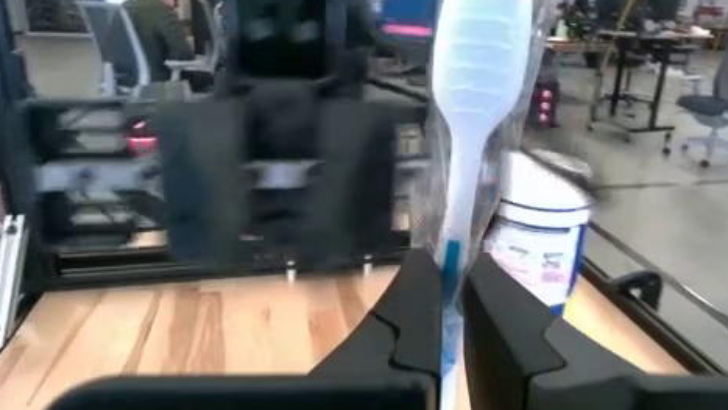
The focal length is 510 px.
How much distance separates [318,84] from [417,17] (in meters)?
0.86

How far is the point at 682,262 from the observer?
8.588ft

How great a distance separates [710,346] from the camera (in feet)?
6.50

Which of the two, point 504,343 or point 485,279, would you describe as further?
point 485,279

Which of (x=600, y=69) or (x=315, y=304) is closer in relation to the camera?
(x=315, y=304)

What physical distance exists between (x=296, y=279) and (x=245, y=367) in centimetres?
18.1

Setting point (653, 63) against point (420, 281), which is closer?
point (420, 281)

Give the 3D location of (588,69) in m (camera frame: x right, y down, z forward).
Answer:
(2.324, -1.402, 5.031)

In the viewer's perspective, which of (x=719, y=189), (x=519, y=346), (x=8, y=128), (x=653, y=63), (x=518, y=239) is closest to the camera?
(x=519, y=346)

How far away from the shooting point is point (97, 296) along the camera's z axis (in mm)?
667

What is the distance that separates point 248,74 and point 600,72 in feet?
18.17

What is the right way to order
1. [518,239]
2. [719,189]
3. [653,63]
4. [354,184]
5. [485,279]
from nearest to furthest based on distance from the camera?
[485,279] → [354,184] → [518,239] → [719,189] → [653,63]

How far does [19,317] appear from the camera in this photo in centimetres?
62.3

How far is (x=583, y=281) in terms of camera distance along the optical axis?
72.0 centimetres

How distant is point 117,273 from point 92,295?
38 millimetres

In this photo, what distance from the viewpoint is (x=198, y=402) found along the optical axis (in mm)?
36

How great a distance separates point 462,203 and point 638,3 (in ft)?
18.21

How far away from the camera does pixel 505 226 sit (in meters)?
0.52

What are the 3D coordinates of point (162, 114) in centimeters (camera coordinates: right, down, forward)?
(-6.9, -3.2, 18.0)

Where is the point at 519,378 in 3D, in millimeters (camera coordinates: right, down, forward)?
(19, 21, 61)

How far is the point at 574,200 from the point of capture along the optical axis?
496 mm

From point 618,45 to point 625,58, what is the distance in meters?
0.15

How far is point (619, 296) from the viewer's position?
2.157ft
